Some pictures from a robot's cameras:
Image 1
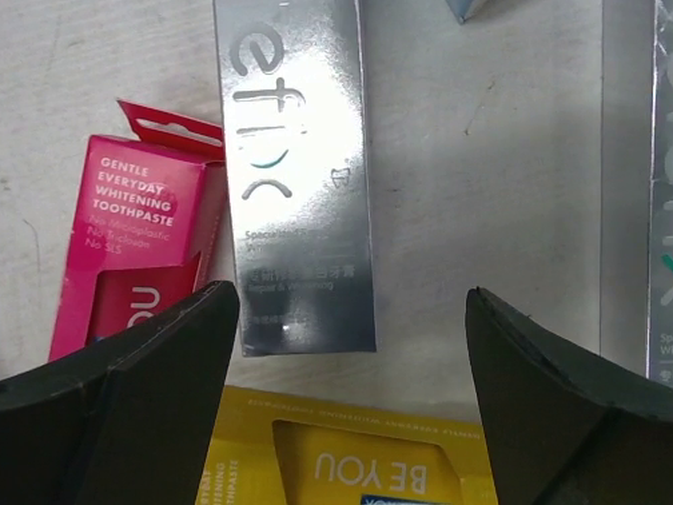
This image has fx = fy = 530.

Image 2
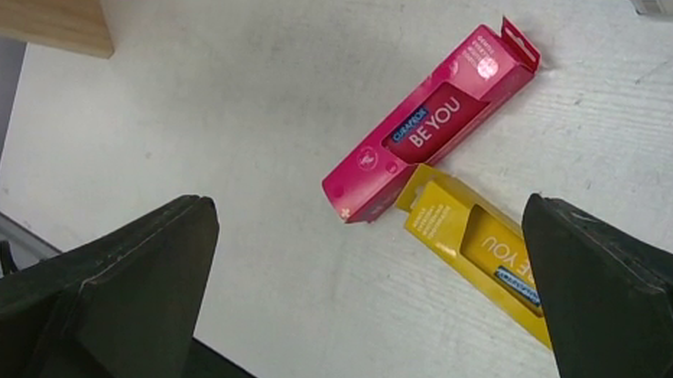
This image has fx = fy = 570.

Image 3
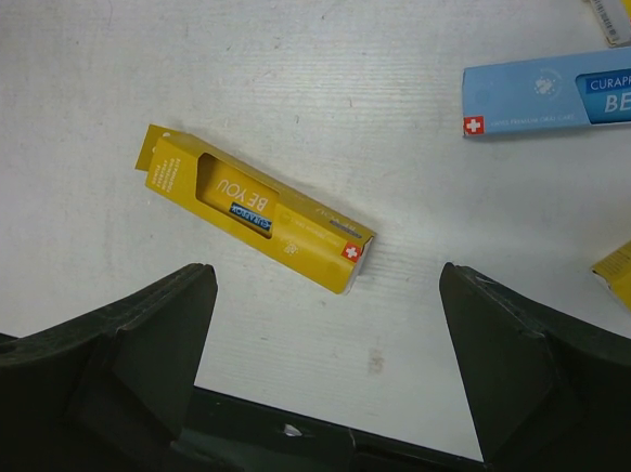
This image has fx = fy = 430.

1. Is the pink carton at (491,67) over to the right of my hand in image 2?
Yes.
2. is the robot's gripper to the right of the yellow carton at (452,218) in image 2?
No.
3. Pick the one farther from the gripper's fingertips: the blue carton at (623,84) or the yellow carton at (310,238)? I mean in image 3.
The blue carton.
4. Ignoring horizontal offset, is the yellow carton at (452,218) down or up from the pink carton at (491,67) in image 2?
Down.
